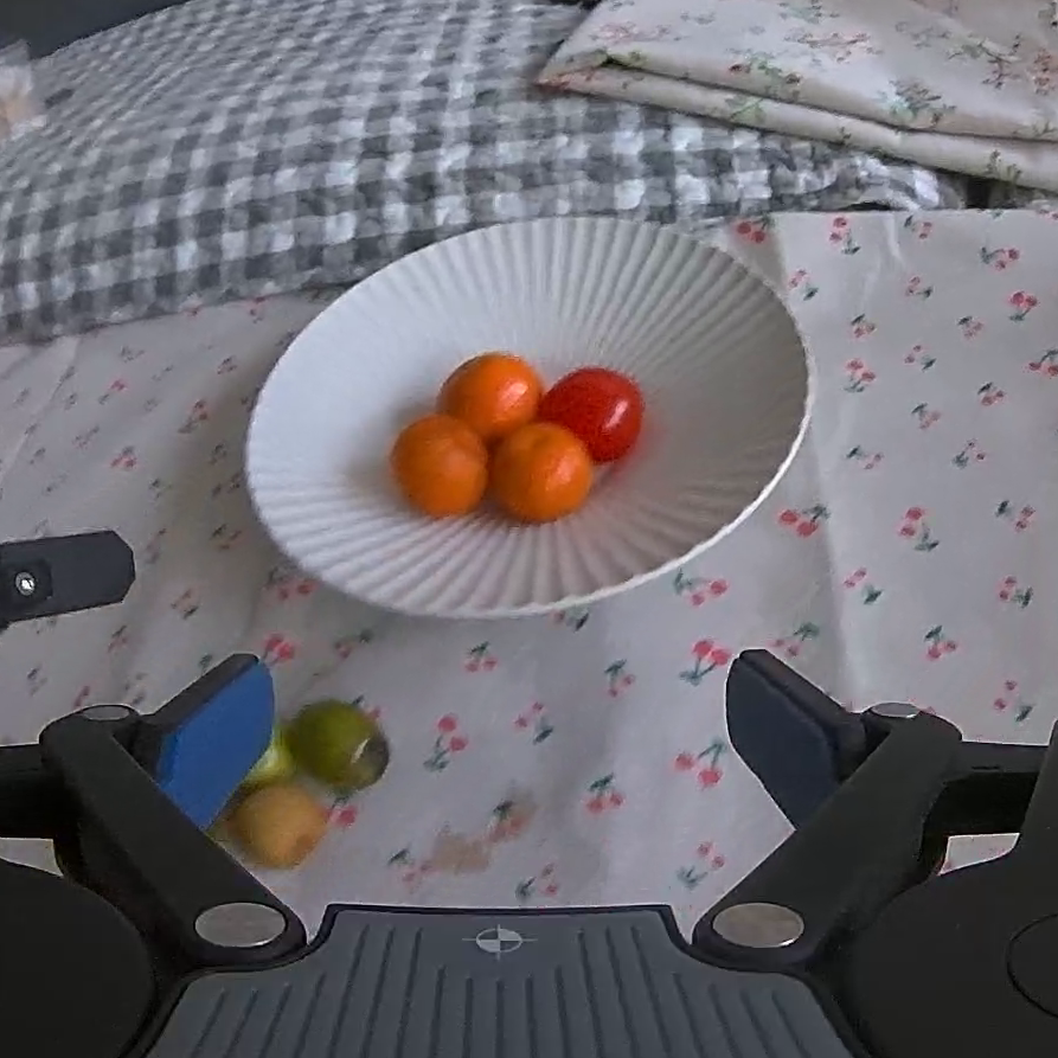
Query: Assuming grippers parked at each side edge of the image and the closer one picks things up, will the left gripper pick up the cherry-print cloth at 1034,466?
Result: no
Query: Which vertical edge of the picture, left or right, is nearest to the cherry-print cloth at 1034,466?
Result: right
